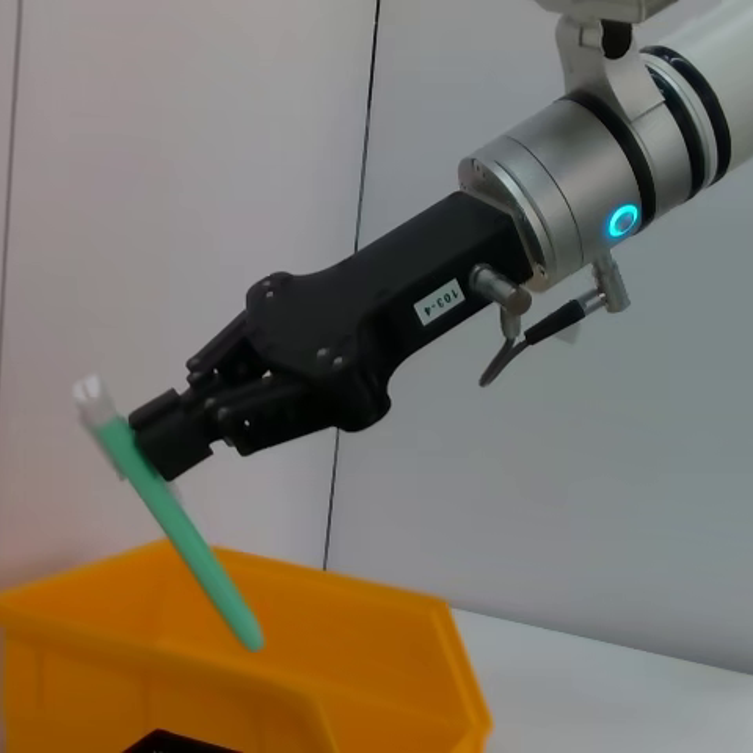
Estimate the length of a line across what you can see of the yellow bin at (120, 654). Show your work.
Physical size ~ 22.2 cm
Edge pixels: (5, 647), (461, 647)
Size in the image = 461 - 5 = 456 px
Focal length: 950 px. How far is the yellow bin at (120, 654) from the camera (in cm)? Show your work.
Depth = focal length * physical size / size in the image = 950 * 22.2 / 456 = 46.2 cm
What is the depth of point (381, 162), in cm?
85.2
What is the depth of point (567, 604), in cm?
83.1
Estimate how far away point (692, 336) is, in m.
0.79
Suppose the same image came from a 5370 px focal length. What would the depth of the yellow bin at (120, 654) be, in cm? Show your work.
Depth = focal length * physical size / size in the image = 5370 * 22.2 / 456 = 261.4 cm
